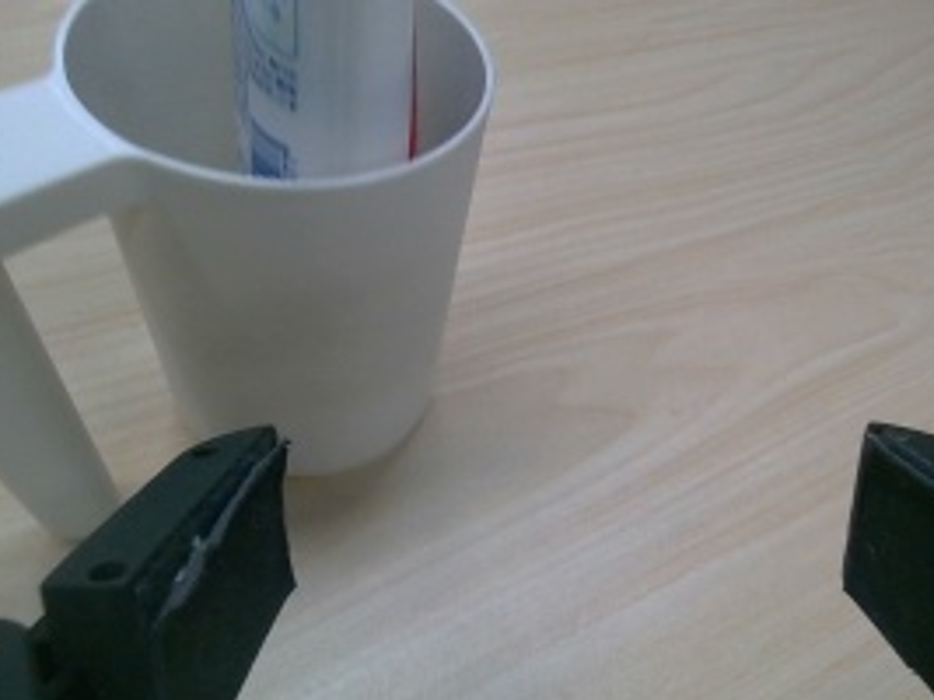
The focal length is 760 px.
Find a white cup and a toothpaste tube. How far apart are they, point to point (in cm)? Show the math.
White cup: pixel (295, 271), depth ≈ 13.5 cm
Toothpaste tube: pixel (327, 50), depth ≈ 11.6 cm
Offset across the image ≈ 3.2 cm
Depth offset = 13.5 − 11.6 = 1.9 cm
Distance = √(offset across the image² + depth offset²) = √(3.2² + 1.9²) = 3.7 cm
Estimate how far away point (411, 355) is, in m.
0.17
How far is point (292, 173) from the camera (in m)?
0.13
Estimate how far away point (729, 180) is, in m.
0.30
